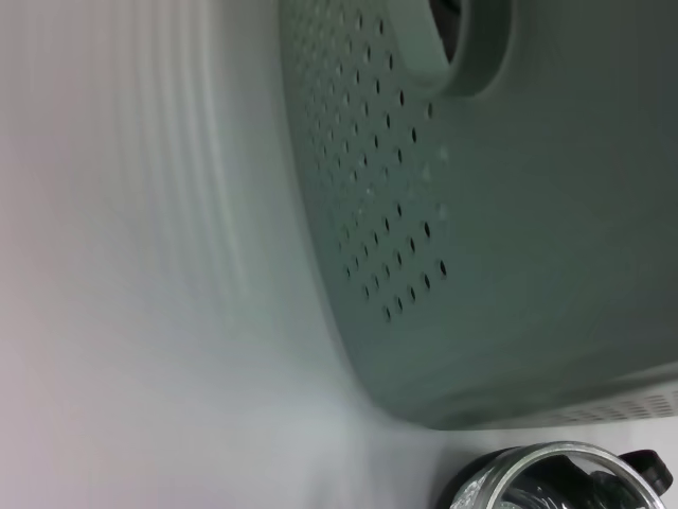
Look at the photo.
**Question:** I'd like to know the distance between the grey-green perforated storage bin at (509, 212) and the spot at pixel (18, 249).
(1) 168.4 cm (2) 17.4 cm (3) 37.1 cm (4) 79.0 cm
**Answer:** 2

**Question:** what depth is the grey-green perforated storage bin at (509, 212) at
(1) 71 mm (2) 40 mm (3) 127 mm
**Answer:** 3

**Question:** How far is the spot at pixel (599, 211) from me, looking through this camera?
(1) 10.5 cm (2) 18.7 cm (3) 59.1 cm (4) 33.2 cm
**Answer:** 1

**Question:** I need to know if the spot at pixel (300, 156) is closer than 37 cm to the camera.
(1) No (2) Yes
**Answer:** 2

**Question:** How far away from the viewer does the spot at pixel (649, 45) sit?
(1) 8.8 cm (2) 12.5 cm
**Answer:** 1

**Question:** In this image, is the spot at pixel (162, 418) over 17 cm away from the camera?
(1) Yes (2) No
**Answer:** 1

